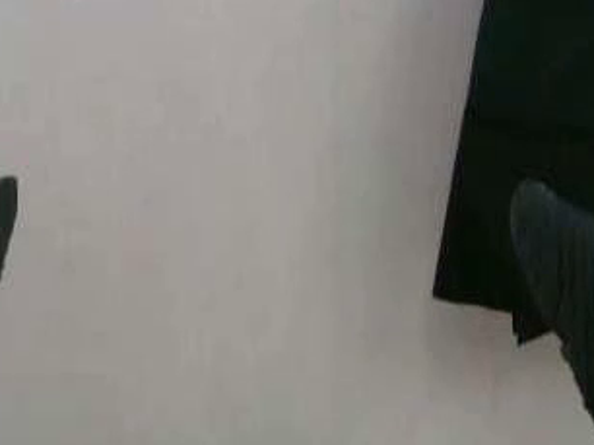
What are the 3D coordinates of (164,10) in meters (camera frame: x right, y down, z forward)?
(-0.099, -0.119, 0.459)

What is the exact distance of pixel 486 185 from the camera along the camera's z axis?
43.8cm

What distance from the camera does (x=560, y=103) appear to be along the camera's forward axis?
42.2cm

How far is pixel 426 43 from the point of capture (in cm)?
47.0

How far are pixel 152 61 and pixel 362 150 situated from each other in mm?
169

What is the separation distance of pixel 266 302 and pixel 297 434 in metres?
0.104

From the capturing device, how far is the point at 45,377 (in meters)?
0.556

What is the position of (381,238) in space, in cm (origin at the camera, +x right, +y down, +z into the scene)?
(6.6, 0.9, 51.6)

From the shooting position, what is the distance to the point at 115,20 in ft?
1.510

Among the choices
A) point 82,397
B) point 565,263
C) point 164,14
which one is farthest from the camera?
point 82,397

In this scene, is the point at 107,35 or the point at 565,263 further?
the point at 107,35

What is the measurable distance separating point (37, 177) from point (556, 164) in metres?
0.388

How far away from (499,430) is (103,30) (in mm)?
416

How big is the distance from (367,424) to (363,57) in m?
0.245

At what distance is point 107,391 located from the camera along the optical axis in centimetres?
56.0

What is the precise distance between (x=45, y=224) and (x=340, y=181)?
248mm

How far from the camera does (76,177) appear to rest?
498 millimetres

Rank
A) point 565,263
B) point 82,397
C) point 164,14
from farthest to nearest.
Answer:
point 82,397
point 164,14
point 565,263

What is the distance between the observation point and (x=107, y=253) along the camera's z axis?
1.704ft

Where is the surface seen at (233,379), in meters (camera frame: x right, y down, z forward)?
(-0.056, 0.105, 0.556)

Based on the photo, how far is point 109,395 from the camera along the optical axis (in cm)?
56.1

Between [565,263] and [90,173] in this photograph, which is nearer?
[565,263]
